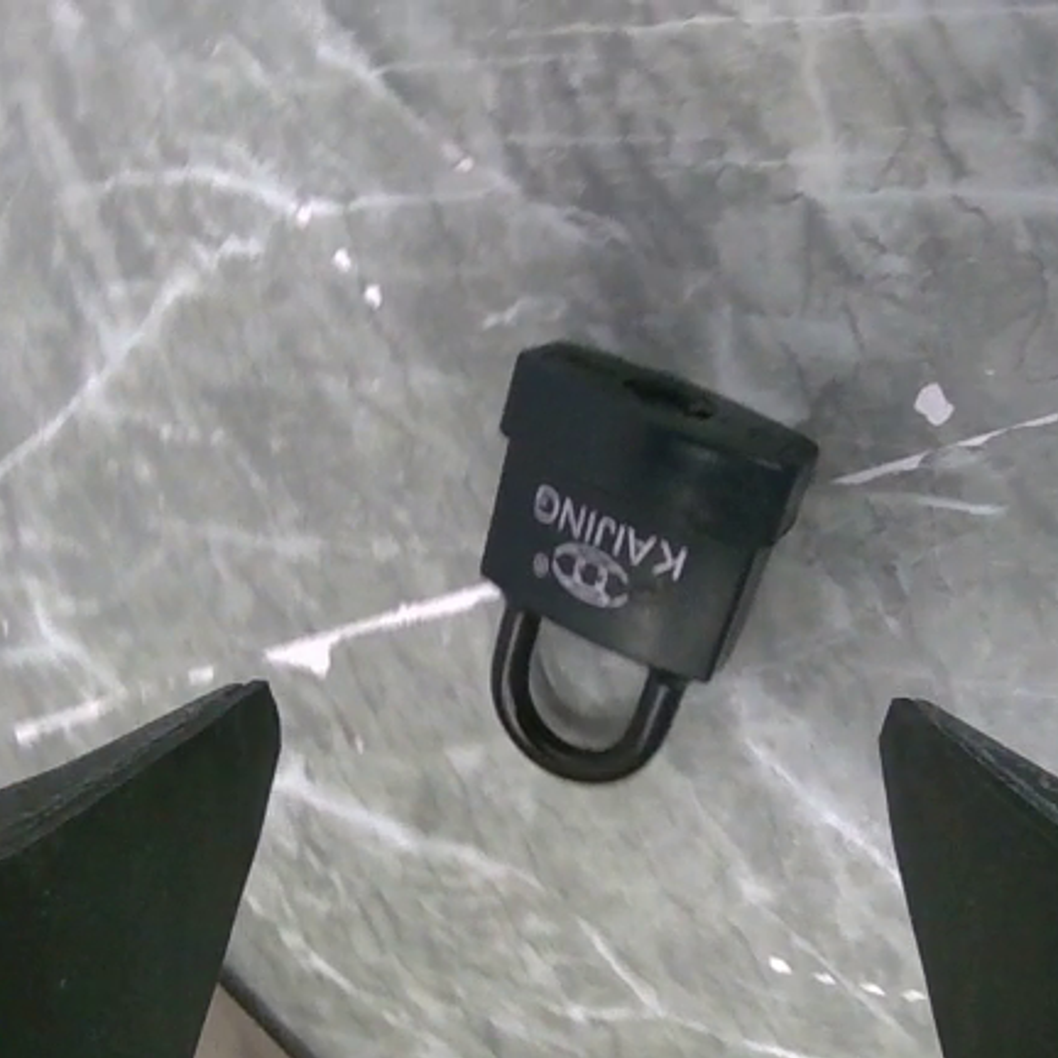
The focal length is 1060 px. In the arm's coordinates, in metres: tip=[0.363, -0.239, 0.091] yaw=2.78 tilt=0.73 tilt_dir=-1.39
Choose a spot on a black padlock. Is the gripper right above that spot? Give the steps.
Black padlock: pixel (657, 478)
Spot straight below the gripper: (702, 624)
Gap right in the image: about -0.008 m
Gap up in the image: about 0.027 m
Image right, in the arm's axes = (cos(yaw), sin(yaw)) = (cos(2.78), sin(2.78)) = (-0.935, 0.354)
Image up, in the arm's axes = (-sin(yaw), cos(yaw)) = (-0.354, -0.935)
Move = gap right * image right + gap up * image up = -0.008 * (-0.935, 0.354) + 0.027 * (-0.354, -0.935) = (-0.002, -0.028) m
Target = tip + move = (0.363, -0.239) + (-0.002, -0.028) = (0.361, -0.267) m
Length of the move = sqrt((-0.002)^2 + (-0.028)^2) = 0.028 m
Lined up (within 0.02 m)? 0.028 >= 0.02, so no
